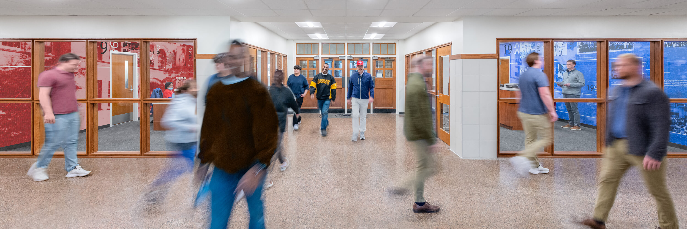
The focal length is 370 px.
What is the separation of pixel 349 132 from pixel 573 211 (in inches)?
207

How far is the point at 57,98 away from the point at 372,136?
5178 millimetres

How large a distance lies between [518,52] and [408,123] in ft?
27.8

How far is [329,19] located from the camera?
5949 mm

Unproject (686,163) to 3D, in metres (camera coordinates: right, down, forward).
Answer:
(4.88, 0.70, 5.21)

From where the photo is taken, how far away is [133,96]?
10.3 meters

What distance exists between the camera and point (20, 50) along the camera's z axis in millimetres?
6445

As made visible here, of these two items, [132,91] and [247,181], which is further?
[132,91]

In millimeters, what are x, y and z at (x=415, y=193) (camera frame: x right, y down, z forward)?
(628, 696, 3213)

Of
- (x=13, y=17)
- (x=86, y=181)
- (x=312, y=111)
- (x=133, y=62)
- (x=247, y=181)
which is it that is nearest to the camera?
(x=247, y=181)

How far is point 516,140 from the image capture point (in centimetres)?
728

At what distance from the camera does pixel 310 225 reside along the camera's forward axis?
9.89 ft

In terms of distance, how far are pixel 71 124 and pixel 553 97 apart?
6.55 m

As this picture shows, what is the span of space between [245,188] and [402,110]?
1027cm

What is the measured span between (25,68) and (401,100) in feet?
30.2

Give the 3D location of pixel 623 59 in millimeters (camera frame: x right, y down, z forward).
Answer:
(1911, -372, 2496)

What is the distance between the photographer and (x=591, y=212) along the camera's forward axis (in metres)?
3.26

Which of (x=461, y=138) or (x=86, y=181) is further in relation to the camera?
(x=461, y=138)

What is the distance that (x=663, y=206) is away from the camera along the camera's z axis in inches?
99.3

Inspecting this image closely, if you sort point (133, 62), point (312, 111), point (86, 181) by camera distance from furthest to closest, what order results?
point (312, 111) > point (133, 62) > point (86, 181)

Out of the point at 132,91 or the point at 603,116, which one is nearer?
the point at 603,116

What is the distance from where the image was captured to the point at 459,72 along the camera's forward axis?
5574 millimetres

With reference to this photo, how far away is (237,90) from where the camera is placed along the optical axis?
5.73ft
